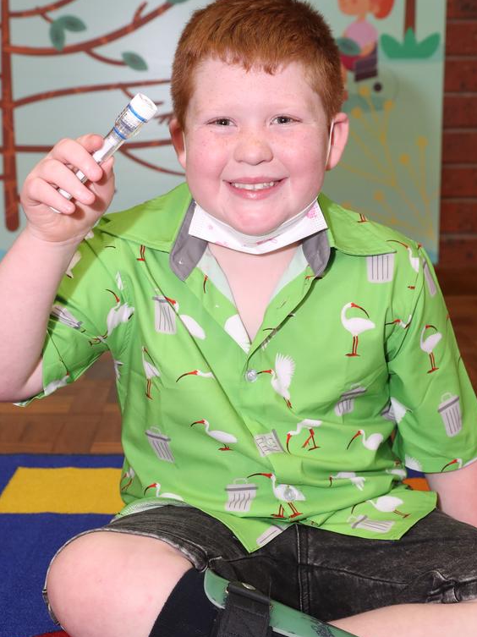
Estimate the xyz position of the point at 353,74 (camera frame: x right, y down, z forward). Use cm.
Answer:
(29, -61, 225)

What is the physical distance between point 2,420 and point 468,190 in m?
1.48

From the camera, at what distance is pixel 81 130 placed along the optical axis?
7.34 ft

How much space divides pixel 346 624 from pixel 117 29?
5.92 ft

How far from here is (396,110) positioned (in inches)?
89.5

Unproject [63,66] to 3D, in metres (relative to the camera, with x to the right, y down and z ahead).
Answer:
(-0.43, -0.61, 2.21)

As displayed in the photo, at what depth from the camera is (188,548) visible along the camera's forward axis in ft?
2.32

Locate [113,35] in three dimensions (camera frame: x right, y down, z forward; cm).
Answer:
(-30, -69, 221)

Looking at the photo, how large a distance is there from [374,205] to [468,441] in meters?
1.51

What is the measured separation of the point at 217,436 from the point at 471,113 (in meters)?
1.86

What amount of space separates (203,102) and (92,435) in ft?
2.60

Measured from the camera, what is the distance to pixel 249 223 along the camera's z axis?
78 cm

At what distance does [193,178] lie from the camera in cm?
80

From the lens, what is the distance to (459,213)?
2463mm

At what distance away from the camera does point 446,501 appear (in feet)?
2.88

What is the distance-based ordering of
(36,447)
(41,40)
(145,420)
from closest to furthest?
(145,420) < (36,447) < (41,40)

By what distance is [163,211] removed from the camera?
0.86 m

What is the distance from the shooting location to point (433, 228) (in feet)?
7.69

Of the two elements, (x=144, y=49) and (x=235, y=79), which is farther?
(x=144, y=49)

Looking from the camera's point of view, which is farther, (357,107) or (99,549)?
(357,107)

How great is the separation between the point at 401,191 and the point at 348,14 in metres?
0.45

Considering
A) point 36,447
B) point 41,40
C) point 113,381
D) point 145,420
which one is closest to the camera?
point 145,420
